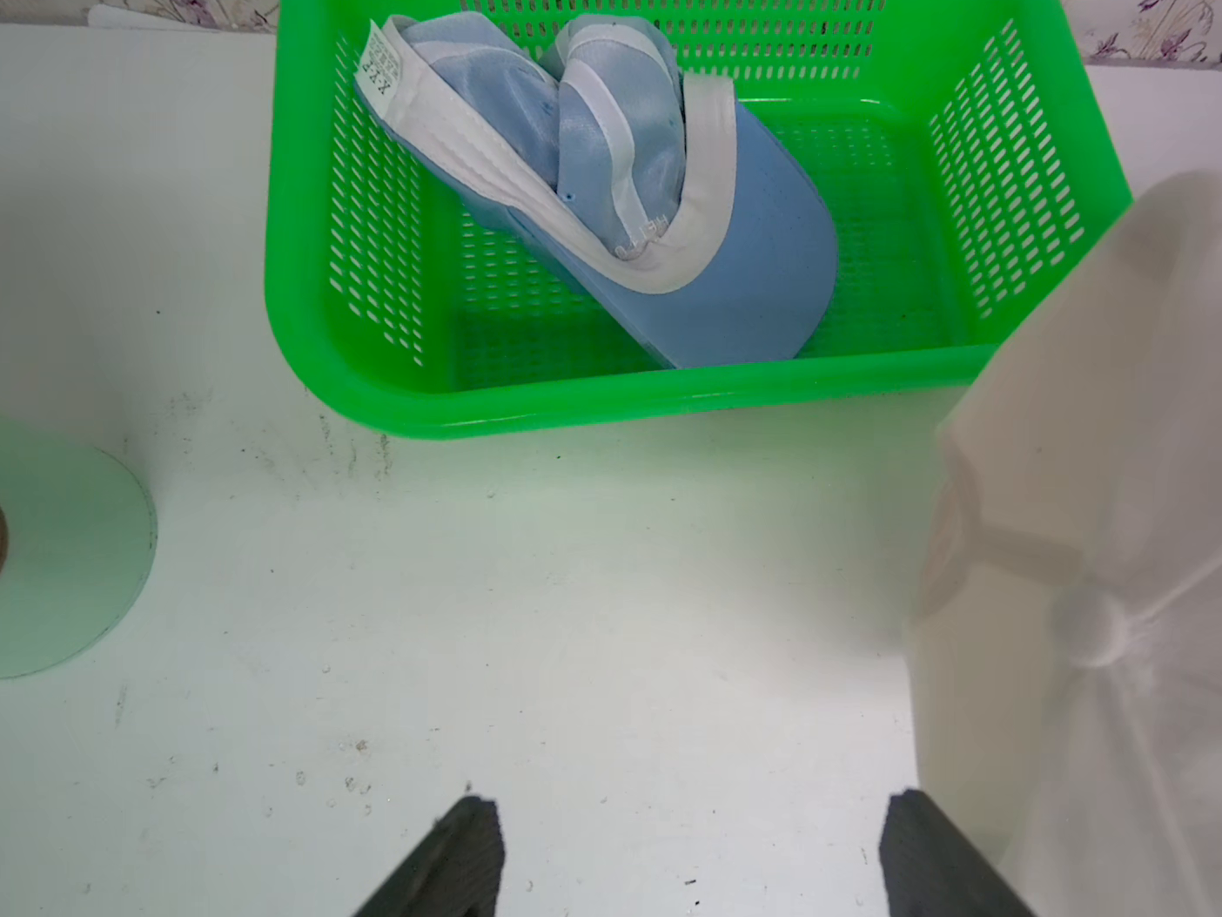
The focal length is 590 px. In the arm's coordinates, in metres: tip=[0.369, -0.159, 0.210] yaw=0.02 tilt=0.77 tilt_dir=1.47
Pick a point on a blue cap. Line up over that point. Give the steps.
Blue cap: at (686, 244)
Where the gripper would land: (653, 727)
Offset right in the picture ≈ 0.016 m
Offset up in the picture ≈ 0.245 m
Picture right, in the arm's axes = (cos(yaw), sin(yaw)) = (cos(0.02), sin(0.02)) = (1.000, 0.020)
Picture up, in the arm's axes = (-sin(yaw), cos(yaw)) = (-0.020, 1.000)
Move = offset right · picture right + offset up · picture up = 0.016 · (1.000, 0.020) + 0.245 · (-0.020, 1.000) = (0.011, 0.245) m
Goal = tip + move = (0.369, -0.159) + (0.011, 0.245) = (0.380, 0.086) m
Length of the move = √(0.011² + 0.245²) = 0.245 m
Lined up to begin with (within 0.02 m)? 0.245 ≥ 0.02, so no
